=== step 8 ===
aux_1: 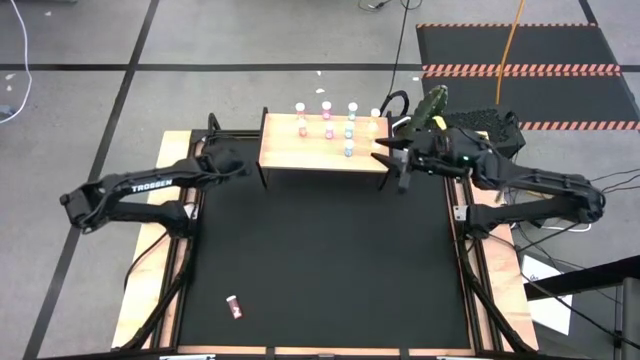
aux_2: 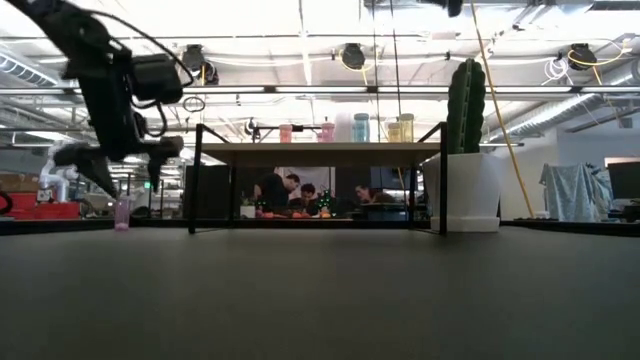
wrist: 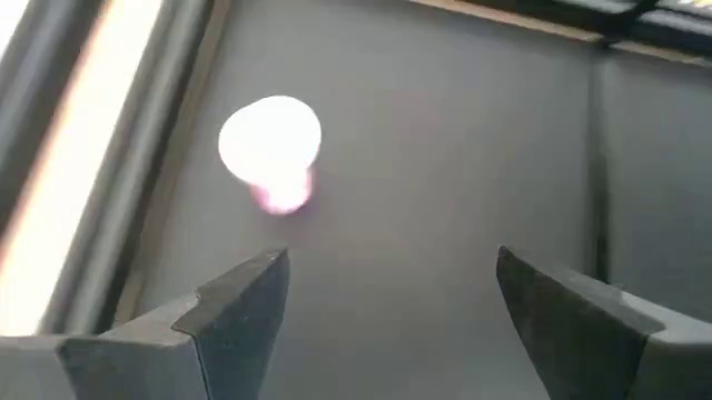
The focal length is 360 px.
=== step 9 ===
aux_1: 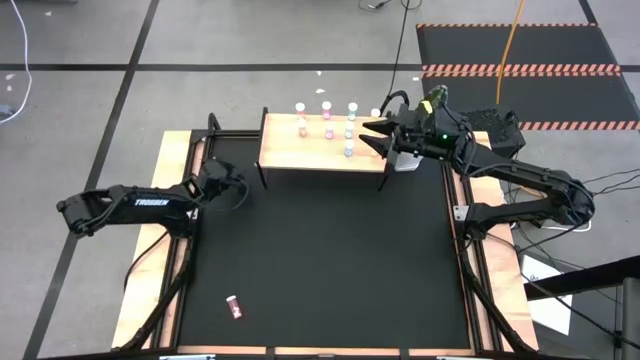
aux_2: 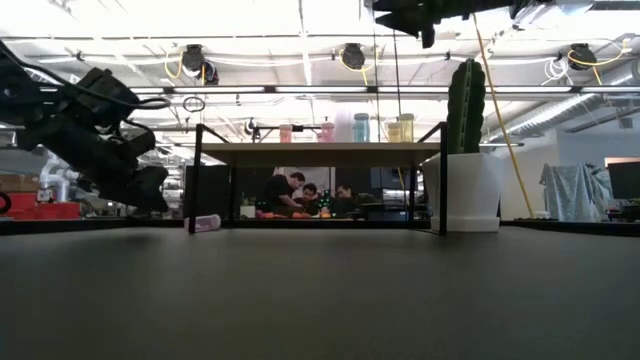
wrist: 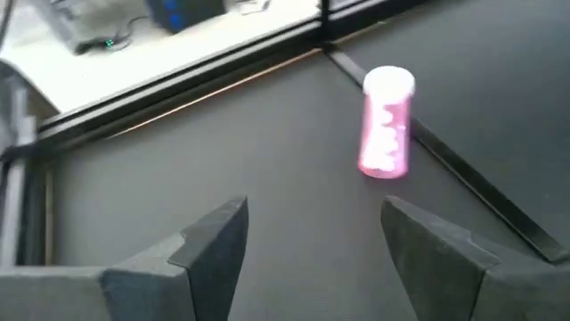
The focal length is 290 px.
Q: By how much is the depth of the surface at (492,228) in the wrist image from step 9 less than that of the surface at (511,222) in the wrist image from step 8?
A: 4.8 cm
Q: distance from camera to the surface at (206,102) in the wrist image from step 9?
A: 21.5 cm
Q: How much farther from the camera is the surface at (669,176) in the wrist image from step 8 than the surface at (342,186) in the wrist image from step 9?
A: 4.0 cm
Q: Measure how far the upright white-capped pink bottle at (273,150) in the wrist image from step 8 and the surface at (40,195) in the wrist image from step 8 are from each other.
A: 11.1 cm
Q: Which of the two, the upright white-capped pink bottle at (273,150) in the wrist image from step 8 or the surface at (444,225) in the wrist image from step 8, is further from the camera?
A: the surface at (444,225) in the wrist image from step 8
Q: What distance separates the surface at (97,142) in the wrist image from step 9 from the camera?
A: 20.1 cm
